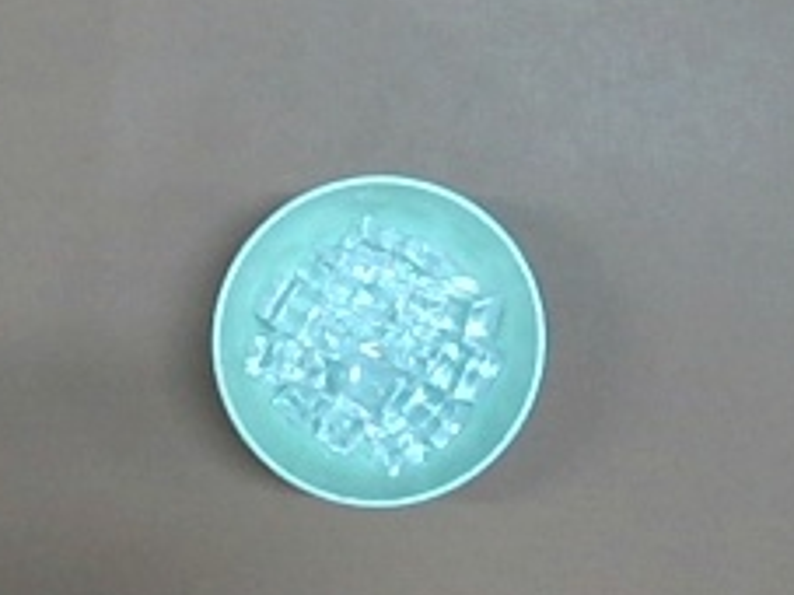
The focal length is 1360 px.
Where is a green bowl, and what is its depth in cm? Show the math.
Position in the image: (403, 208)
Opposite edges: (379, 176), (379, 505)
Apparent span = 505 − 176 = 329 px
Actual span ≈ 13.9 cm
Depth = focal length × actual span / apparent span = 1360 × 13.9 / 329 = 57.5 cm
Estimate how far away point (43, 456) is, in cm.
61.7
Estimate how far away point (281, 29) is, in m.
0.58
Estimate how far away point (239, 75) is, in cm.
58.8
